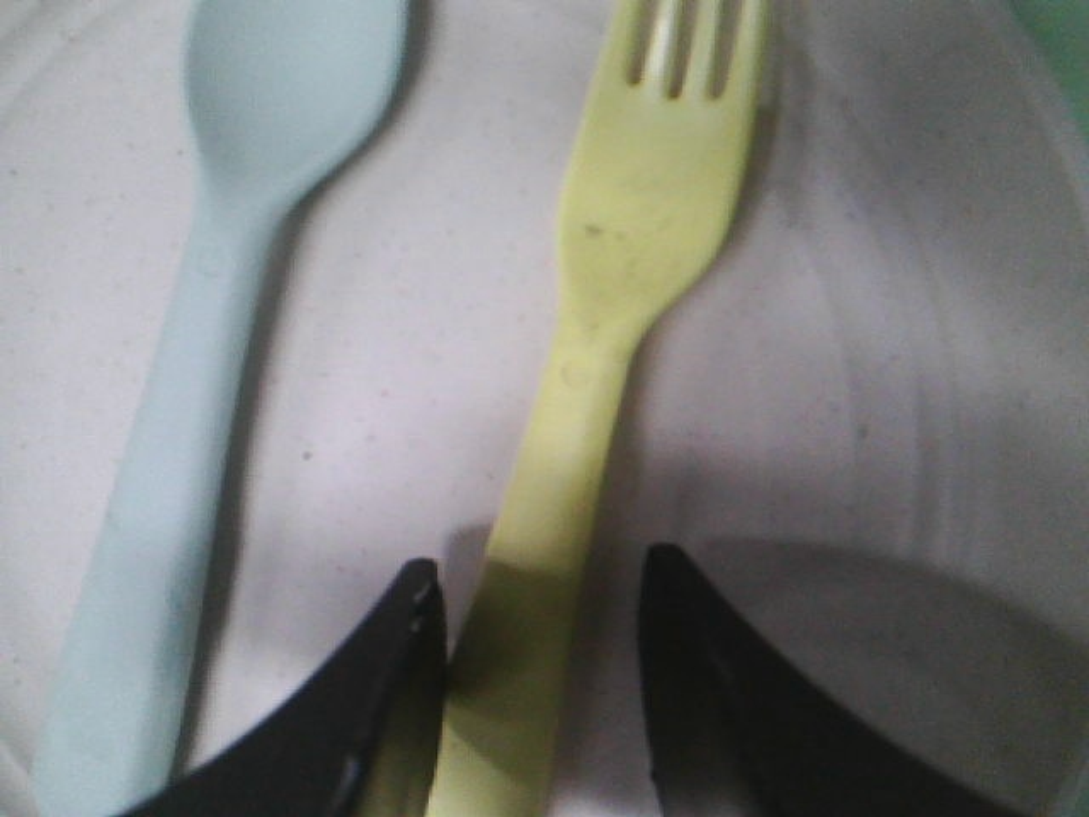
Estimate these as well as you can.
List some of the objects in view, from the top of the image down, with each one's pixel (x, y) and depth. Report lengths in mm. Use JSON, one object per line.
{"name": "light blue spoon", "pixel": [281, 92], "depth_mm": 123}
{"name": "yellow fork", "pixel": [659, 159], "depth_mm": 116}
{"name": "white plate", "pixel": [885, 349], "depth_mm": 120}

